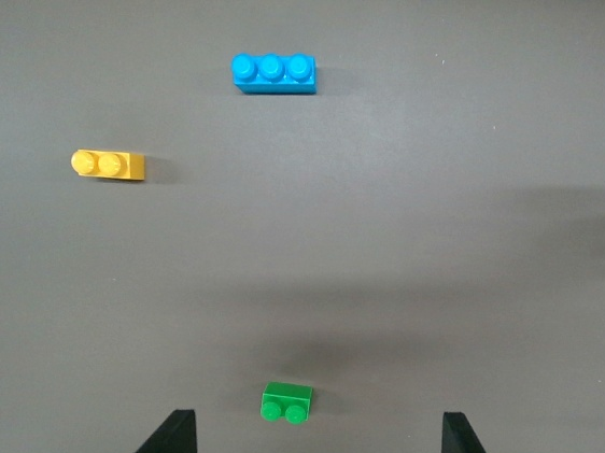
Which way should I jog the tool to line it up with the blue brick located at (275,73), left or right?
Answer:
left
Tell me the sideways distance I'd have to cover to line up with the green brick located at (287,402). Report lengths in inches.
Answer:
left by 2.7
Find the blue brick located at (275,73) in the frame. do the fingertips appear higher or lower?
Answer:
lower
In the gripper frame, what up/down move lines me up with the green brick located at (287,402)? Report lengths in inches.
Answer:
down by 6.0
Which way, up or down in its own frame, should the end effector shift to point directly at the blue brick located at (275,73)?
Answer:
up
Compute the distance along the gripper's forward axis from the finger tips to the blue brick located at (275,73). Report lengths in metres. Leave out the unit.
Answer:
0.326
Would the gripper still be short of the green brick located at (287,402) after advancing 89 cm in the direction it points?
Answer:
no
